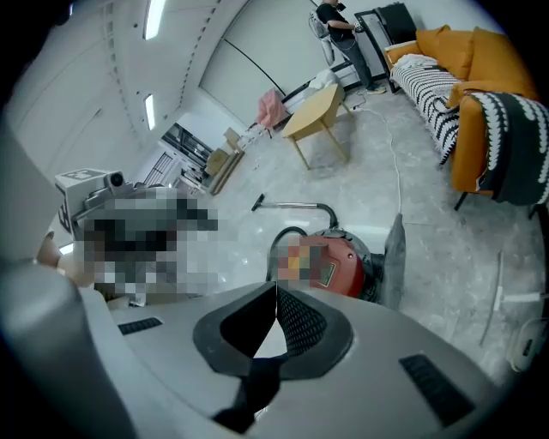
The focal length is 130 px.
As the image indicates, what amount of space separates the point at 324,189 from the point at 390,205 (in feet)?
1.702

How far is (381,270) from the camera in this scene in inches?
9.81

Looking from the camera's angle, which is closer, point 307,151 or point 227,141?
point 307,151

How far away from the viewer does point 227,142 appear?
4188mm

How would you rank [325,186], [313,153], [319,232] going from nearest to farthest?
1. [319,232]
2. [325,186]
3. [313,153]

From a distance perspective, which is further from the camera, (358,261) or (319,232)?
(319,232)

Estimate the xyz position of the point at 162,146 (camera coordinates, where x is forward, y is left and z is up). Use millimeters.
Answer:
(4145, 4865, 3236)

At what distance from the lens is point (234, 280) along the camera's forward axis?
127.7 cm

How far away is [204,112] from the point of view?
322.5 cm

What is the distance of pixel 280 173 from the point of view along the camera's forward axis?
1674 millimetres

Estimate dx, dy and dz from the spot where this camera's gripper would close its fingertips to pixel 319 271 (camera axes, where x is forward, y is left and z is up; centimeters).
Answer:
(21.3, -12.5, -8.1)

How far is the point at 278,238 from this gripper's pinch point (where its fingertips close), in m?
1.007

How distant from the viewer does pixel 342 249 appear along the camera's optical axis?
0.306m

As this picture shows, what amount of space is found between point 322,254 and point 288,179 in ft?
4.146

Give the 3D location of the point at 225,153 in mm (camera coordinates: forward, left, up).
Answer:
(4586, 1931, 2609)

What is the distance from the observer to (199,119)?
3543 mm

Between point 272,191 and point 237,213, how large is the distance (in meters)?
0.766

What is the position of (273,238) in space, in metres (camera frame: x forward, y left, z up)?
(1.174, 0.013, -0.166)

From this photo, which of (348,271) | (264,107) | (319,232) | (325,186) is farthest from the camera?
(264,107)

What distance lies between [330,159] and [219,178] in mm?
3972

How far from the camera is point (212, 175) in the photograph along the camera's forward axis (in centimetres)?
486.4

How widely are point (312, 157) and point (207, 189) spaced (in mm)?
4440

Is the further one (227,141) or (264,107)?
(227,141)

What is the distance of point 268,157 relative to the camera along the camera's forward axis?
2.296m

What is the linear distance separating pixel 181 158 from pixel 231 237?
18.381ft

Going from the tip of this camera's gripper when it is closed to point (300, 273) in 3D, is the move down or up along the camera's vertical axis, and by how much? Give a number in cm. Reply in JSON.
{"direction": "down", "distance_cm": 9.5}

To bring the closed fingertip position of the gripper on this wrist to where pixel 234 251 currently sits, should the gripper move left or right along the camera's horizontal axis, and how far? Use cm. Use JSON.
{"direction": "left", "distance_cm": 48.7}
